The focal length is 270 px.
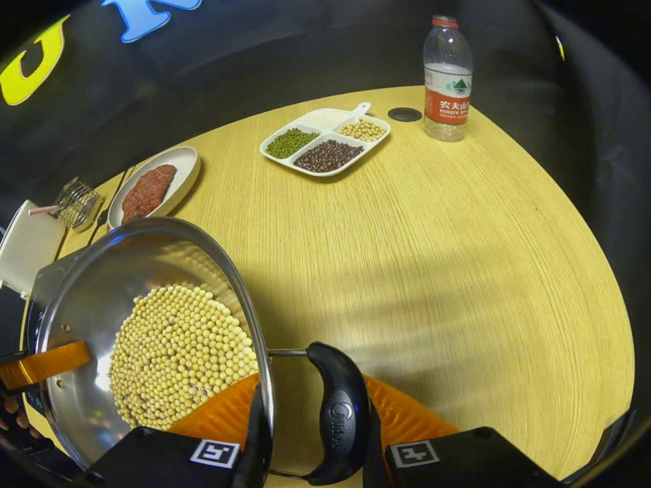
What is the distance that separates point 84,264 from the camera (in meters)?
0.172

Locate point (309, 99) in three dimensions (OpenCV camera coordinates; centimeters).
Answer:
(-3.0, -35.2, 49.3)

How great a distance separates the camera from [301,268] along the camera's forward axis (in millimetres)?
252

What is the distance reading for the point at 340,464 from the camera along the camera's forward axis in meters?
0.064

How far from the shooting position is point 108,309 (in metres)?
0.195

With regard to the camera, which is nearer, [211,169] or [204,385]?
[204,385]

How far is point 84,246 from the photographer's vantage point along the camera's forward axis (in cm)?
38.8

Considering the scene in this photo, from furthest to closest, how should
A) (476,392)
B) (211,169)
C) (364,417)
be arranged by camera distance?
1. (211,169)
2. (476,392)
3. (364,417)

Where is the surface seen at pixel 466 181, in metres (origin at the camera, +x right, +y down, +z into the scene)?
(0.163, -0.085, 0.272)

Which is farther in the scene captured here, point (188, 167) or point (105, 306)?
point (188, 167)

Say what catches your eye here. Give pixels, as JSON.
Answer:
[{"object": "pot", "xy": [78, 308]}]

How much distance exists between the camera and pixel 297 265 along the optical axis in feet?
0.837

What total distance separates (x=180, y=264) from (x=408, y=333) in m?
0.190

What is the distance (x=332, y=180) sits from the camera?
31.6 cm

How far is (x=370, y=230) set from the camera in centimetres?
25.9

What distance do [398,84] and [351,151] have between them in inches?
12.83

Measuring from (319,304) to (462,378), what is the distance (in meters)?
0.140

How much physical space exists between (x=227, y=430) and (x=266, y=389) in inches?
1.09
